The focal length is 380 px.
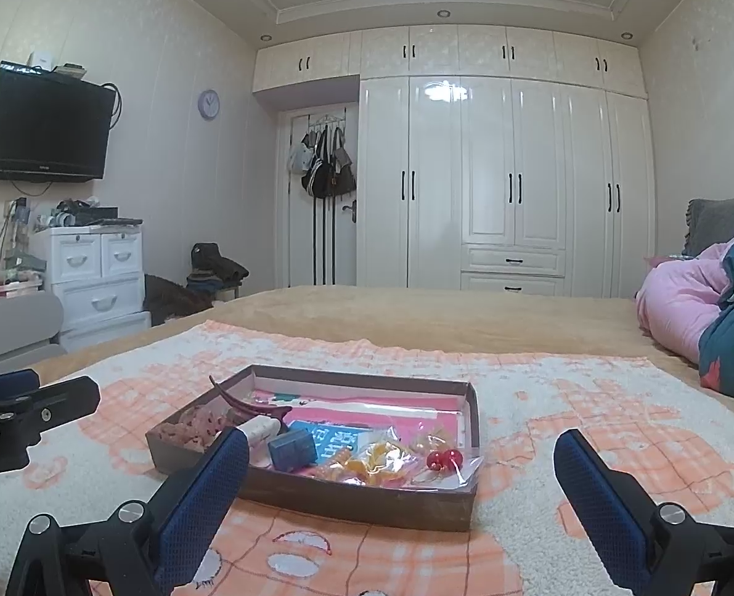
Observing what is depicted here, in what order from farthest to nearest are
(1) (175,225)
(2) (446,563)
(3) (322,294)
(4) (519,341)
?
(1) (175,225)
(3) (322,294)
(4) (519,341)
(2) (446,563)

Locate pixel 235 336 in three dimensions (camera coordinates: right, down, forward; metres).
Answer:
(-0.299, 0.082, 0.818)

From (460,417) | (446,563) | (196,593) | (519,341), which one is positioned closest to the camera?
(196,593)

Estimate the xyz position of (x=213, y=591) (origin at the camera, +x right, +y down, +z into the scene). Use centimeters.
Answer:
(-10.0, 17.6, 16.6)

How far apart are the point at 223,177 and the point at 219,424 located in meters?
2.801

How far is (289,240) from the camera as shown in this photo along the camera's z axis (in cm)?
359.8

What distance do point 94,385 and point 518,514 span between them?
0.976 feet

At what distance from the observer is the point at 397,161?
274.0 centimetres

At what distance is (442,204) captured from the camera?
8.867ft

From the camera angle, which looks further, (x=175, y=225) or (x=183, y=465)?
(x=175, y=225)

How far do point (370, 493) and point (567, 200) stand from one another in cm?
279.7

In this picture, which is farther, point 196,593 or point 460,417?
point 460,417

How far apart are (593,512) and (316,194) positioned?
349.8 centimetres

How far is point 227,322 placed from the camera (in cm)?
97.1

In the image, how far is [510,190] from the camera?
256.3cm

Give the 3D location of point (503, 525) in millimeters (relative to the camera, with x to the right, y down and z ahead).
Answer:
(100, 169, 232)

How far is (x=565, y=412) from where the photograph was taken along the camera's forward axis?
0.412m

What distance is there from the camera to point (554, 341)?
809mm

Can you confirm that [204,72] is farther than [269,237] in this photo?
No

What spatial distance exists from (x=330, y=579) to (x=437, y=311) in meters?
1.039

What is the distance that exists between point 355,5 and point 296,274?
2.509 metres

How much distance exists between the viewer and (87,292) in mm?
1290

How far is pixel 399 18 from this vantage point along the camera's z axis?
2.471 metres
